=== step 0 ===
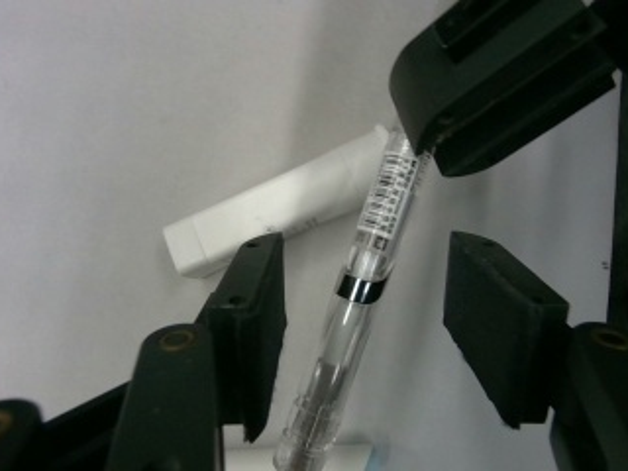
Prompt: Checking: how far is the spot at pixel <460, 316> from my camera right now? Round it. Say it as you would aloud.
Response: nine centimetres

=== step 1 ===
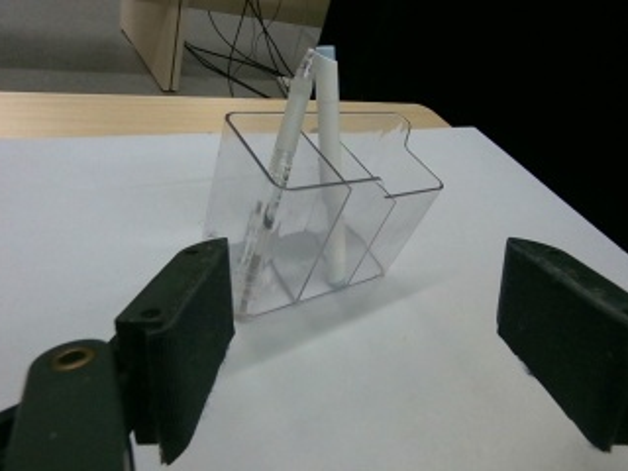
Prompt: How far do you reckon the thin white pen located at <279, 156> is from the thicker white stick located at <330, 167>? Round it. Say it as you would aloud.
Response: three centimetres

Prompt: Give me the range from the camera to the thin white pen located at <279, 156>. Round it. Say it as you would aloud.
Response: twenty-three centimetres

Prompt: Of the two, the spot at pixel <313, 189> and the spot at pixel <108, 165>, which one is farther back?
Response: the spot at pixel <108, 165>

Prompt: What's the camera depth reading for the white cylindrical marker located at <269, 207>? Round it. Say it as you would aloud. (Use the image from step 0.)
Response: fifteen centimetres

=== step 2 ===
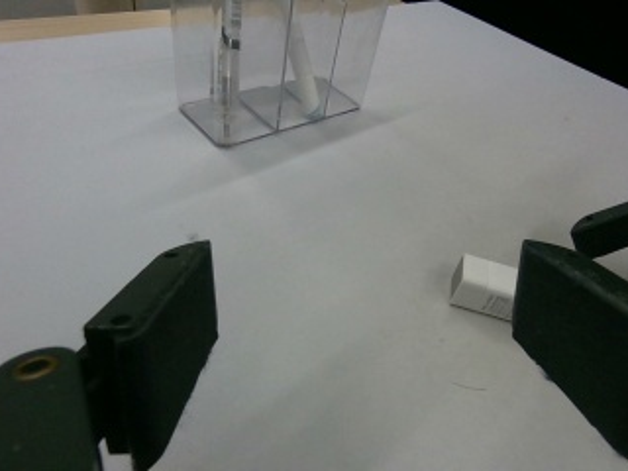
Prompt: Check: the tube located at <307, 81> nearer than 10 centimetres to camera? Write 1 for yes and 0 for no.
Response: 0

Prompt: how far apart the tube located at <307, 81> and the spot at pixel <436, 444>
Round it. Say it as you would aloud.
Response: twenty-two centimetres

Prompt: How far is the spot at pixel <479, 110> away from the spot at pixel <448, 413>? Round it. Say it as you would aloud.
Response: twenty-eight centimetres

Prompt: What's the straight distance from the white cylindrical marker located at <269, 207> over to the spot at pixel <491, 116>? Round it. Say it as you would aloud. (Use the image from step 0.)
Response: eight centimetres

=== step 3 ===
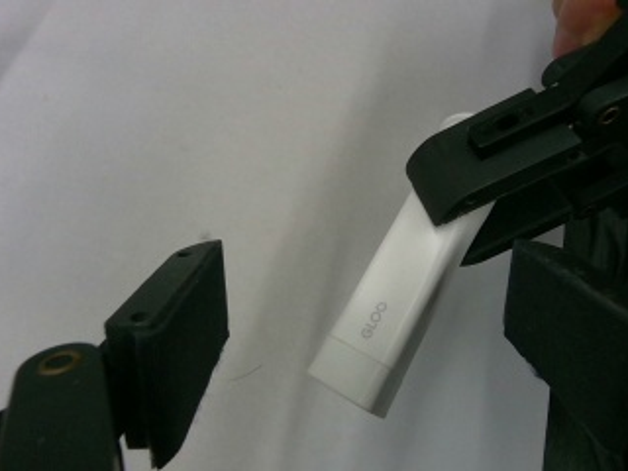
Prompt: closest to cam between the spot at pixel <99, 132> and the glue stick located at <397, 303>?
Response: the glue stick located at <397, 303>

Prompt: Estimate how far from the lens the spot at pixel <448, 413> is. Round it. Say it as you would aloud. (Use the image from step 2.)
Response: sixteen centimetres

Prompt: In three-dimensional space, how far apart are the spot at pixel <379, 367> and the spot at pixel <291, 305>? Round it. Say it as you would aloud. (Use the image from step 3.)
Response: eight centimetres

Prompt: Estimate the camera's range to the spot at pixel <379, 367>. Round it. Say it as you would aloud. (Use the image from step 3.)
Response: ten centimetres

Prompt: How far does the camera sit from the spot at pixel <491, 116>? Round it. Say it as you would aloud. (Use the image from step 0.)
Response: nine centimetres

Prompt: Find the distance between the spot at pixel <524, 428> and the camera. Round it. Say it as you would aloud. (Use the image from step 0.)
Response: fifteen centimetres

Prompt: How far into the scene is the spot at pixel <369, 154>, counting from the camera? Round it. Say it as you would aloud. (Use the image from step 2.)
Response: twenty-nine centimetres

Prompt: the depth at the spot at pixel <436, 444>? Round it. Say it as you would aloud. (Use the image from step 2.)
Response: fifteen centimetres

